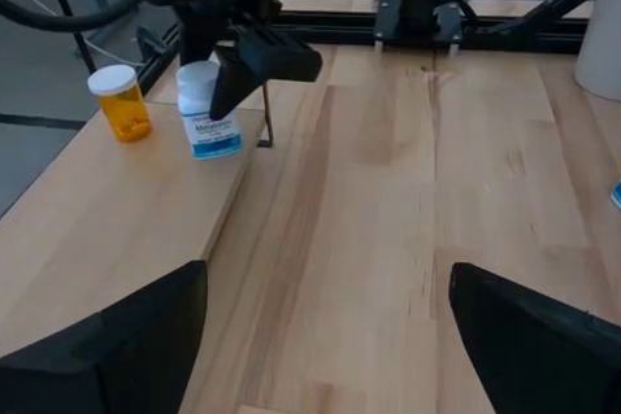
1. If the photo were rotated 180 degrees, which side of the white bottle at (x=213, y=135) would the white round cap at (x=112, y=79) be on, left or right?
right
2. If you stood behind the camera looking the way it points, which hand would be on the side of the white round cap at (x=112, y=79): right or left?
left
